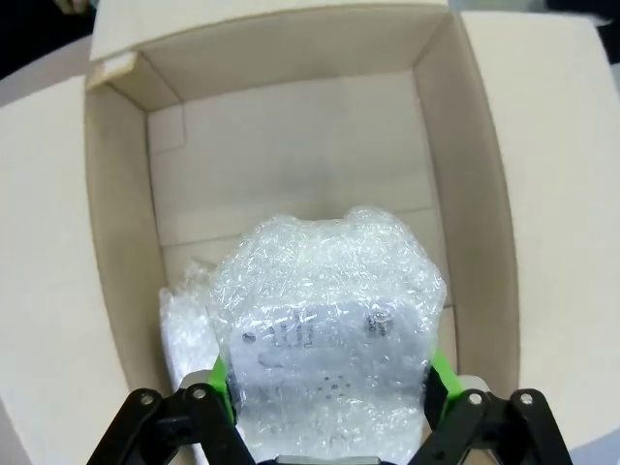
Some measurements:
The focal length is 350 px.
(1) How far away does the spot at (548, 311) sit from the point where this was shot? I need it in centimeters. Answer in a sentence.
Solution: The estimated depth of the spot at (548, 311) from the camera is 19.3 cm.
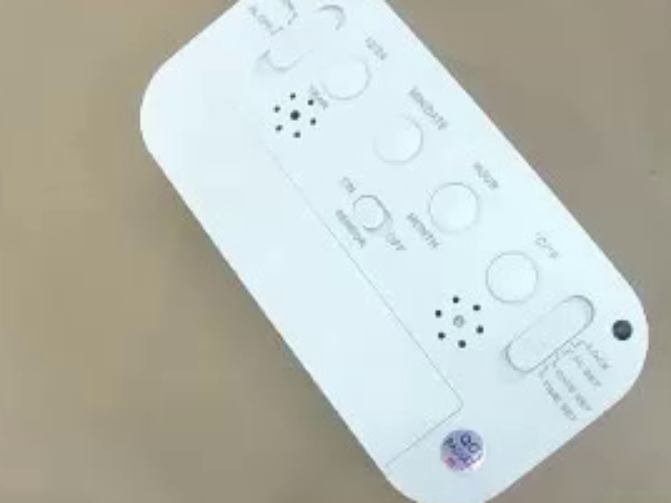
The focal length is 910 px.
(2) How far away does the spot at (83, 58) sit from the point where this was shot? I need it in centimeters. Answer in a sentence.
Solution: The estimated depth of the spot at (83, 58) from the camera is 28.9 cm.
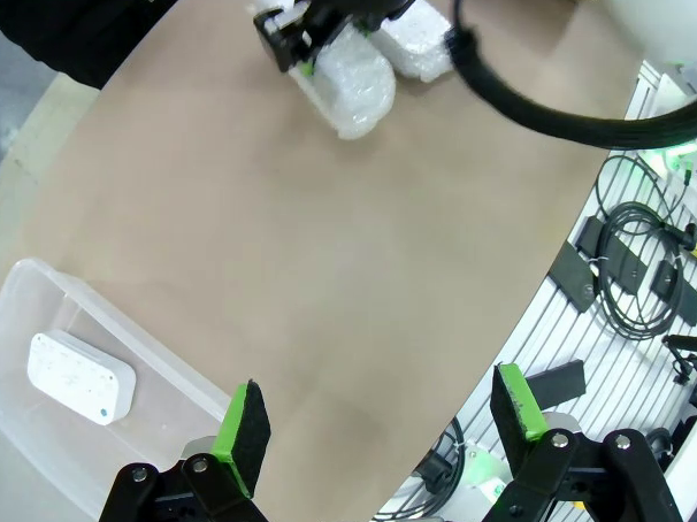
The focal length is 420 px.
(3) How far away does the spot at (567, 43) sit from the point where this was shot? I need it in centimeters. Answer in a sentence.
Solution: The estimated depth of the spot at (567, 43) from the camera is 47.8 cm.
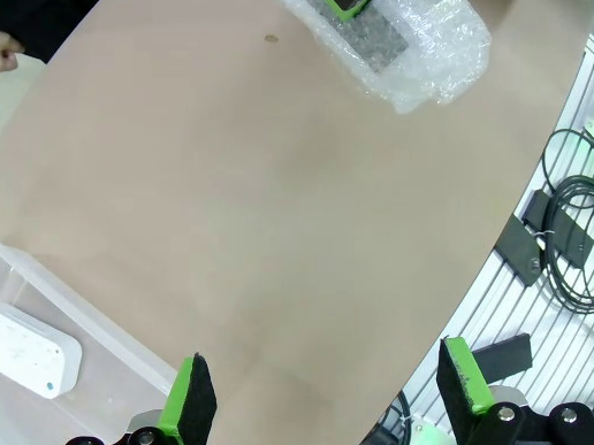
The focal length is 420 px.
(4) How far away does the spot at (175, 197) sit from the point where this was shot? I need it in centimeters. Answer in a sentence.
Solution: The estimated depth of the spot at (175, 197) from the camera is 45.1 cm.
